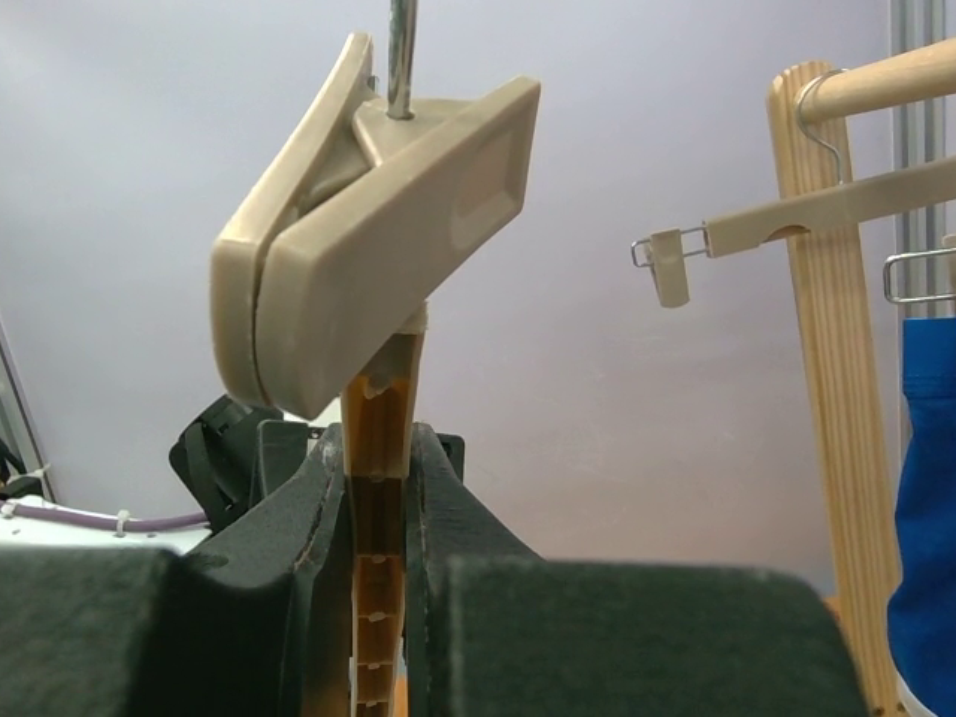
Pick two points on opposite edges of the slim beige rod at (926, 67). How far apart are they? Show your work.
Physical span ~ 2.7 cm
Edges: (921, 47), (935, 96)
Apparent span = sqrt((935 - 921)**2 + (96 - 47)**2) = 51 px
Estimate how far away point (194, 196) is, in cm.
68.5
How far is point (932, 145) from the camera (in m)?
0.65
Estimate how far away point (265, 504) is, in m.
0.10
